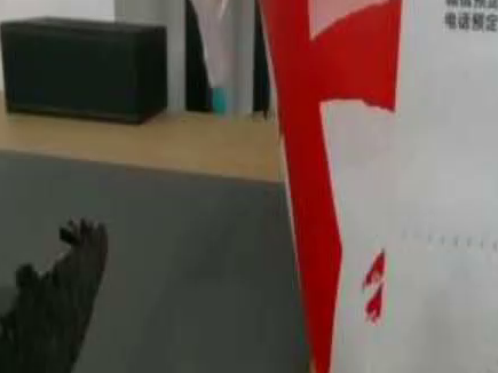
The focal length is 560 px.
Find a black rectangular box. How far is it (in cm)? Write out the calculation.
Position in the image: (102, 70)
Opposite edges: (3, 62), (166, 76)
Size in pixels = sqrt((166 - 3)**2 + (76 - 62)**2) = 164 px
Physical size ~ 22.5 cm
Distance = focal length * physical size / size in pixels = 560 * 22.5 / 164 = 76.8 cm
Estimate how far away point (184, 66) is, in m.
1.018
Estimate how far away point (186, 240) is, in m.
0.476
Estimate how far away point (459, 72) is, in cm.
20.4
